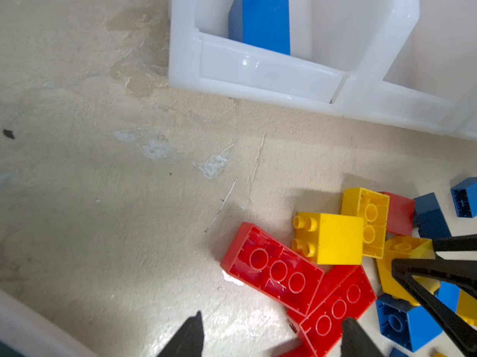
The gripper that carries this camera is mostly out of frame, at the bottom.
- nearest fingertip candidate the red lego at pixel x=259, y=260 vs the blue lego at pixel x=471, y=196: The red lego.
- TCP approach distance the yellow brick at pixel x=329, y=235: 81 millimetres.
- sideways offset of the yellow brick at pixel x=329, y=235 from fingertips: Right 41 millimetres.
